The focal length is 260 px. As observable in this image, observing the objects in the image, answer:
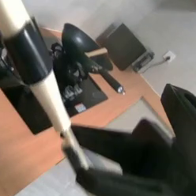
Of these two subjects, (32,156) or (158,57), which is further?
(158,57)

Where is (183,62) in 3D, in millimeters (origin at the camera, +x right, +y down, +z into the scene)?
(594, -256, 2000)

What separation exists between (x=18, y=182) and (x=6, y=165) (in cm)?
4.2

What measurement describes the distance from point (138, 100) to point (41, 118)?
43.63 inches

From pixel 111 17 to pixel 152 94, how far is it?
633mm

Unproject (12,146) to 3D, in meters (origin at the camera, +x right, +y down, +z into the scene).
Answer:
(-0.193, 0.111, 0.561)

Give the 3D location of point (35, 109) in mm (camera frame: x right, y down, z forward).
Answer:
(-183, 34, 740)

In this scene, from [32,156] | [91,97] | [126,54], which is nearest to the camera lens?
[32,156]

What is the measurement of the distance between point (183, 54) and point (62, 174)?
1257 mm

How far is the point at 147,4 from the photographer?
73.40 inches

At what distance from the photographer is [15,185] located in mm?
497

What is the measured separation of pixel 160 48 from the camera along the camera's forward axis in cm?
204.4

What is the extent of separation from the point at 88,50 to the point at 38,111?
1.572 feet

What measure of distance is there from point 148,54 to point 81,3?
0.802 metres

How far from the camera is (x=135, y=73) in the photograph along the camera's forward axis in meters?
2.042

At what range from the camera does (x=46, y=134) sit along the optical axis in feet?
2.322

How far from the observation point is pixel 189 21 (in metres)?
1.960

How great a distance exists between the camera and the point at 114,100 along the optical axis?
54.48 inches

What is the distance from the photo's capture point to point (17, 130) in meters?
0.614

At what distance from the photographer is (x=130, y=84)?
1.787 metres

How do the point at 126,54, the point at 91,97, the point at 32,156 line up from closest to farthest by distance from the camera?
the point at 32,156
the point at 91,97
the point at 126,54

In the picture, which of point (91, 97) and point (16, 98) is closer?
point (16, 98)
